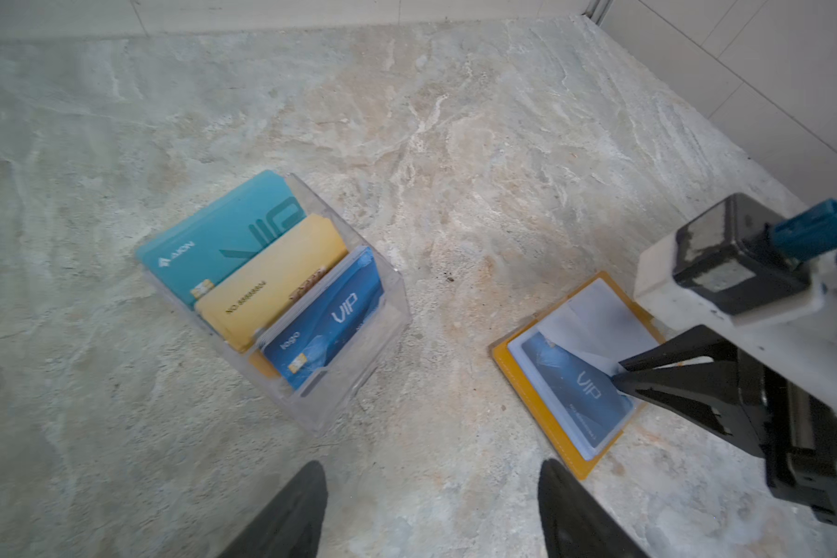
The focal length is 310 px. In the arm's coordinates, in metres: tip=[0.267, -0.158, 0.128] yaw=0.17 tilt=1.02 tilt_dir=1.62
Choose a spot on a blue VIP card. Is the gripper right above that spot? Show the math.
Blue VIP card: at (311, 340)
Where the gripper would land: (389, 489)
Offset right in the picture ≈ -0.056 m
Offset up in the picture ≈ 0.075 m
Picture right, in the arm's axes = (cos(yaw), sin(yaw)) = (cos(0.17), sin(0.17)) = (0.986, 0.169)
Picture up, in the arm's axes = (-sin(yaw), cos(yaw)) = (-0.169, 0.986)
Move = offset right × picture right + offset up × picture up = -0.056 × (0.986, 0.169) + 0.075 × (-0.169, 0.986) = (-0.068, 0.064) m
New position = tip + move = (0.267, -0.158) + (-0.068, 0.064) = (0.199, -0.094) m
Length of the move = √((-0.068)² + 0.064²) = 0.093 m
Lined up (within 0.02 m)? 0.093 ≥ 0.02, so no
